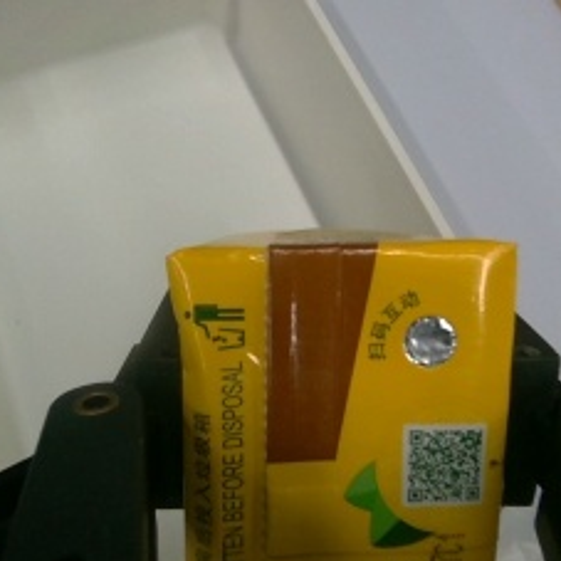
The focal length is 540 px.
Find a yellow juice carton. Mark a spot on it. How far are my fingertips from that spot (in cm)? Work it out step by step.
Where the fingertips would meet: at (335, 327), depth ≈ 11.2 cm
Yellow juice carton: at (347, 329), depth ≈ 7.1 cm
Ahead = object depth − fingertip depth = 7.1 − 11.2 = -4.1 cm
Right of the fingertips ≈ -0.2 cm
Down from the fingertips ≈ -0.2 cm
Total distance = √(ahead² + right² + down²) = √((-4.1)² + (-0.2)² + (-0.2)²) = 4.1 cm
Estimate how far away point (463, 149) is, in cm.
31.3
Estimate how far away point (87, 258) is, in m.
0.27
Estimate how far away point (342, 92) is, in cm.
23.0
